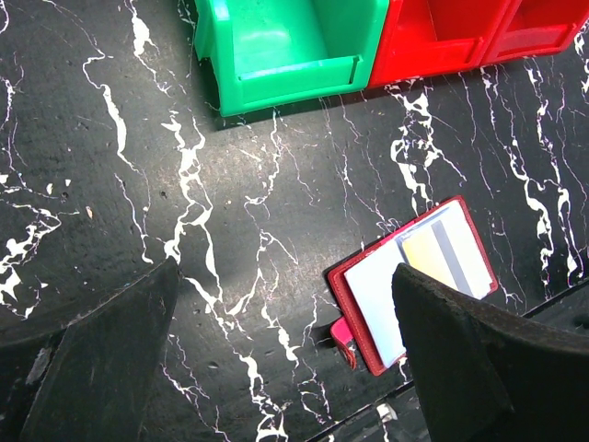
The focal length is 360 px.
Input: So how far away from us is the spot at pixel (525,140) in this picture?
A: 15.1 in
B: 7.6 in
Output: A
Input: Camera distance of the spot at pixel (75,117)?
A: 2.1 in
B: 3.5 in
C: 9.7 in
D: 5.8 in
Output: C
Input: In terms of distance to the camera, which is greater: the spot at pixel (193,410) or the spot at pixel (339,226)?
A: the spot at pixel (339,226)
B: the spot at pixel (193,410)
Output: A
Input: the depth at the spot at pixel (391,331)?
A: 42.9 in
B: 22.9 in
C: 12.2 in
D: 6.5 in
Output: C
Input: Guess how far the spot at pixel (305,426) is from the lens.
A: 11.7 in
B: 5.4 in
Output: A
Input: Give the depth of the spot at pixel (423,56) relative to the camera.
A: 20.2 in
B: 11.4 in
C: 6.4 in
D: 35.9 in
Output: B
